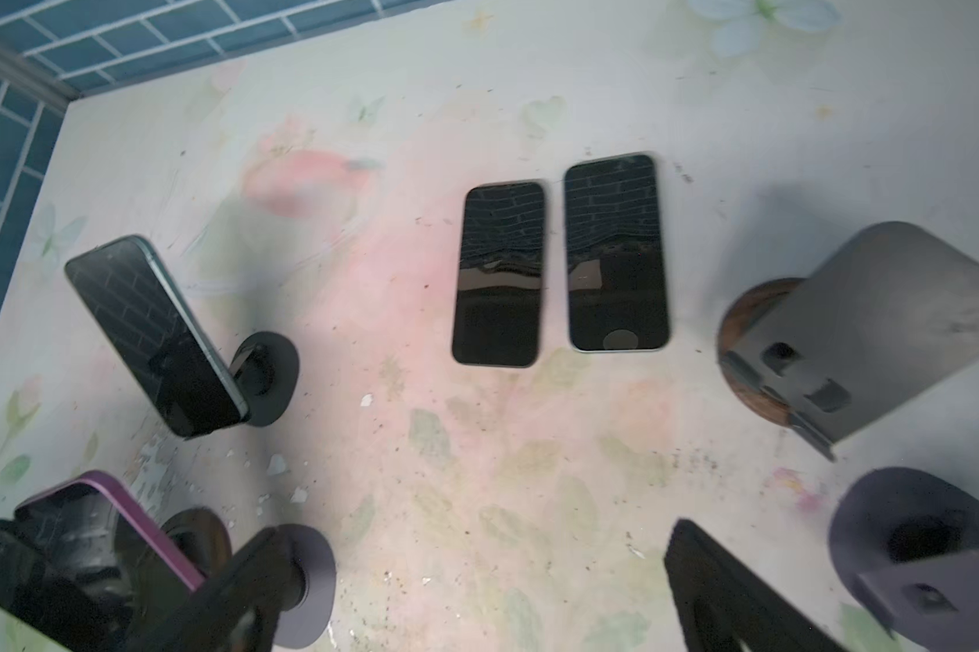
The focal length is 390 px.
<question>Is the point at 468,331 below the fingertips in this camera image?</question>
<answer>No.</answer>
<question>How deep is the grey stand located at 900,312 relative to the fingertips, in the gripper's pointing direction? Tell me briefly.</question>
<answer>Around 10.6 centimetres forward.</answer>
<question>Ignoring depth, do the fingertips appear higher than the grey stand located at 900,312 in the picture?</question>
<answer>No.</answer>
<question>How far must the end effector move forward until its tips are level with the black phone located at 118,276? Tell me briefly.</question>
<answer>About 20.0 centimetres.</answer>
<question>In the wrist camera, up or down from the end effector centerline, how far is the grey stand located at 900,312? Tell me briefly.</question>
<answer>Just 0.7 centimetres up.</answer>
